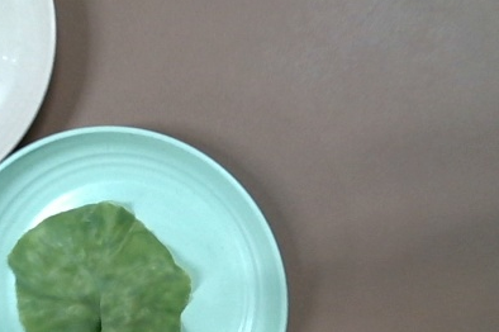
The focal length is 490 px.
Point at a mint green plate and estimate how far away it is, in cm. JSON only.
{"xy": [186, 199], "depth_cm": 28.8}
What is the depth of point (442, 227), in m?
0.290
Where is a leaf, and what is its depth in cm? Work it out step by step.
Location: (101, 288)
Edge pixels: (20, 320), (180, 320)
Apparent size = 180 - 20 = 160 px
Actual size ≈ 9.6 cm
Depth = focal length · actual size / apparent size = 490 · 9.6 / 160 = 29.4 cm
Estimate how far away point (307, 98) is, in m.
0.290
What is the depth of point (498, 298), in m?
0.291
